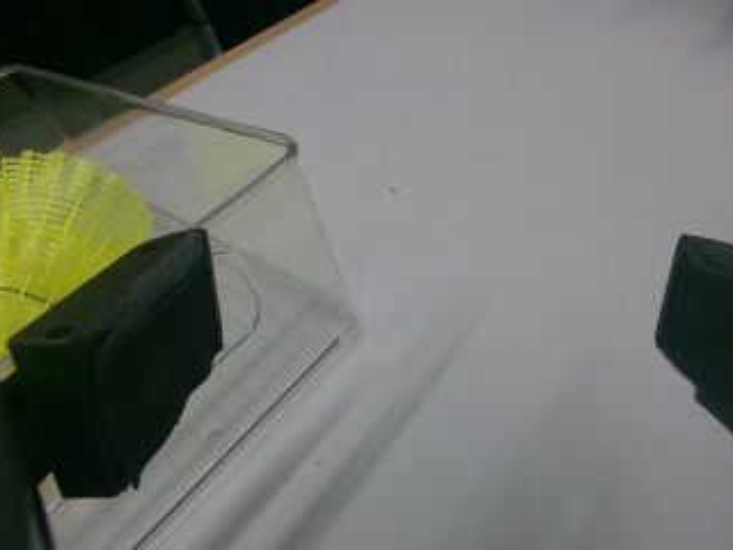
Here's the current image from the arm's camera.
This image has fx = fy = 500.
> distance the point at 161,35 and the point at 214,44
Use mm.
172mm or so.
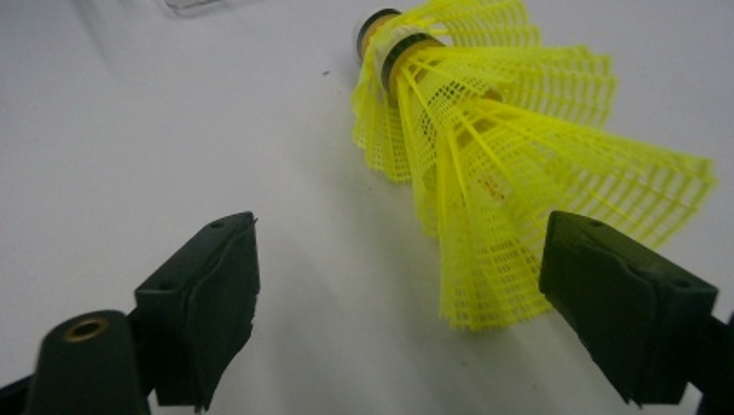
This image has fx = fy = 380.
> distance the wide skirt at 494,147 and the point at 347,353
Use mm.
69mm or so.
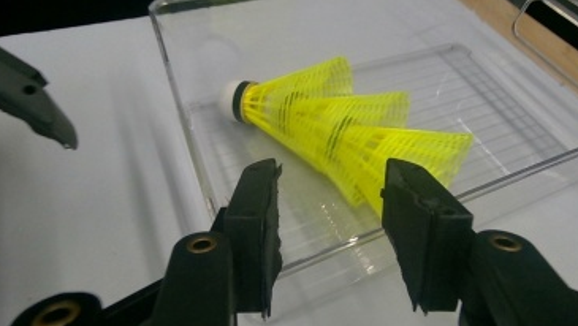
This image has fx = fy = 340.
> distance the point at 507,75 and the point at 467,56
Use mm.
37mm or so.
